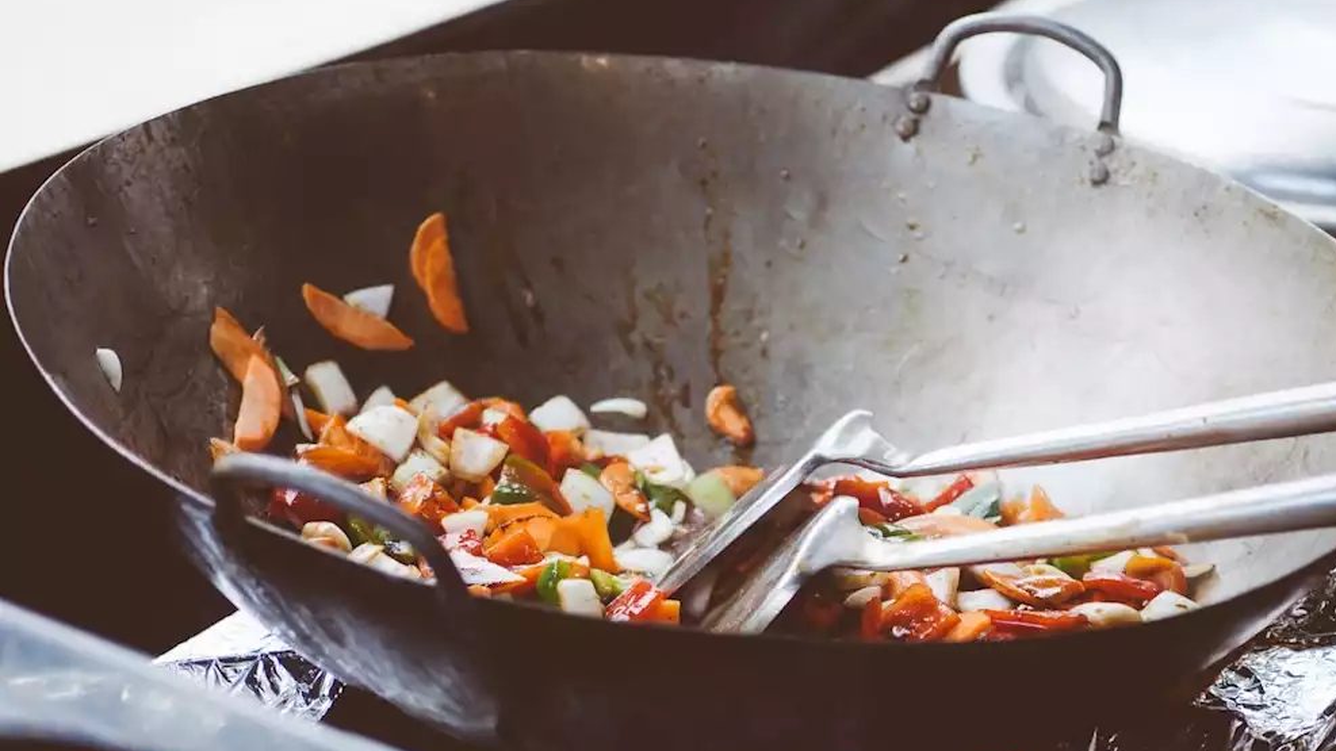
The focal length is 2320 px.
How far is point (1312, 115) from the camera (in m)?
1.132
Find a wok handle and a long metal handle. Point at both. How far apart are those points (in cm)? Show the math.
Wok handle: at (336, 498), depth ≈ 67.0 cm
Long metal handle: at (1222, 514), depth ≈ 73.7 cm
Offset in the image plane ≈ 26.6 cm
Depth offset = 73.7 - 67.0 = 6.7 cm
Straight-line distance = √(offset in the image plane² + depth offset²) = √(26.6² + 6.7²) = 27.4 cm
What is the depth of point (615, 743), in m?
0.724
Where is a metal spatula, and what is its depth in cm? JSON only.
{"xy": [1258, 414], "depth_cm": 80.8}
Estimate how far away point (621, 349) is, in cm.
109.0
